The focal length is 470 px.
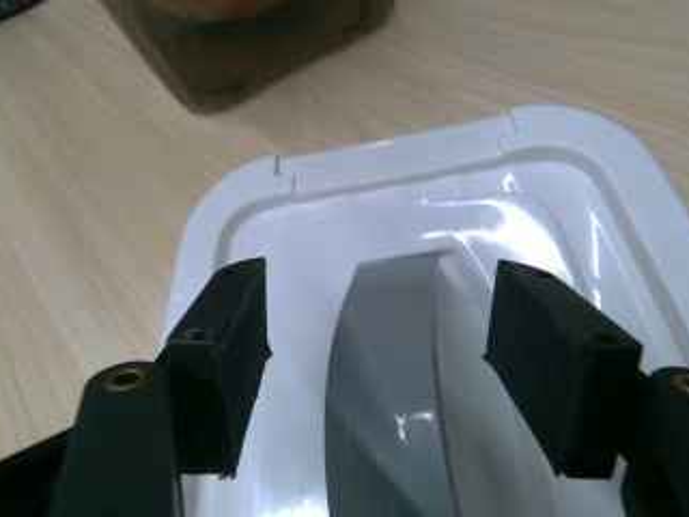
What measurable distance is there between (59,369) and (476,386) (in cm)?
14.9

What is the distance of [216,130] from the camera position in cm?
22.5

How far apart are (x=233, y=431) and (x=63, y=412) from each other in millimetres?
123

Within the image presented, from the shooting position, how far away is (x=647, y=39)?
19.7cm

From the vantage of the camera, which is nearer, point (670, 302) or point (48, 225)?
point (670, 302)

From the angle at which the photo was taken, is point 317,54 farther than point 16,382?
Yes

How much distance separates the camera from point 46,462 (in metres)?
0.062

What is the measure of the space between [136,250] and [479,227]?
5.42 inches

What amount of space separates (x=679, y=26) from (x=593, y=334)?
195 millimetres

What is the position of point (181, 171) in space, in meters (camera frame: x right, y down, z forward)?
(-0.075, -0.040, 0.215)

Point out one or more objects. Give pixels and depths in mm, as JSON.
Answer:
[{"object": "lid", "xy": [567, 194], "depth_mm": 163}]

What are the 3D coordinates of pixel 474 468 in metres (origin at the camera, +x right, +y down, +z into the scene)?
(0.034, 0.055, 0.124)

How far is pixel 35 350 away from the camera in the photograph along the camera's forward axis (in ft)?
0.586

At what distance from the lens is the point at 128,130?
0.789ft

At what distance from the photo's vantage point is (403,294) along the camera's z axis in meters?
0.122

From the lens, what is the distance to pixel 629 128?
0.176m

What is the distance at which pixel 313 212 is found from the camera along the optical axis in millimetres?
173

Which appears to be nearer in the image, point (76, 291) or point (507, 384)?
point (507, 384)
